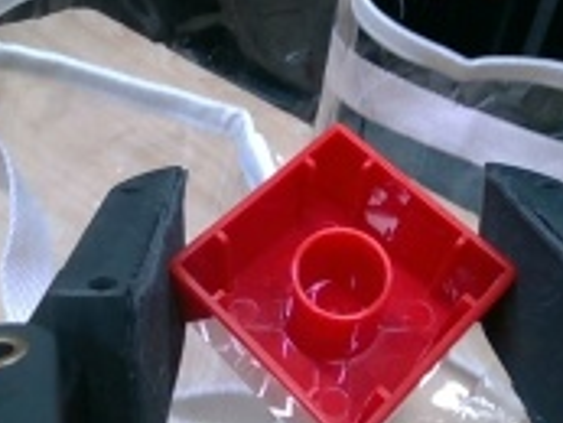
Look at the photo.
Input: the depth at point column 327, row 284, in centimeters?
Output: approx. 10 cm
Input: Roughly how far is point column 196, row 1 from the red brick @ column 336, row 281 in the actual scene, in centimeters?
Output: approx. 26 cm
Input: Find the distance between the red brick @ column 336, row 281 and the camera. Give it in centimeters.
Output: approx. 10 cm
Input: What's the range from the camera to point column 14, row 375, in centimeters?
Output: approx. 6 cm
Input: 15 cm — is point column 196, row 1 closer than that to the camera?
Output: nope
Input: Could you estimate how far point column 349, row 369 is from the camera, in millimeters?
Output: approx. 90 mm
